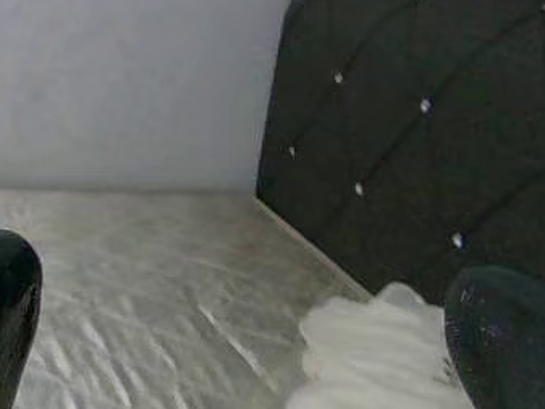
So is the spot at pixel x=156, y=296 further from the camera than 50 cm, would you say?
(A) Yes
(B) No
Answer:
A
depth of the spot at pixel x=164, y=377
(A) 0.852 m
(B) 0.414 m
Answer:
A
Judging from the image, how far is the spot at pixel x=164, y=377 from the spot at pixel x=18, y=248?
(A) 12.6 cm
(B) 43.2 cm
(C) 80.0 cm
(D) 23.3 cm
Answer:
C
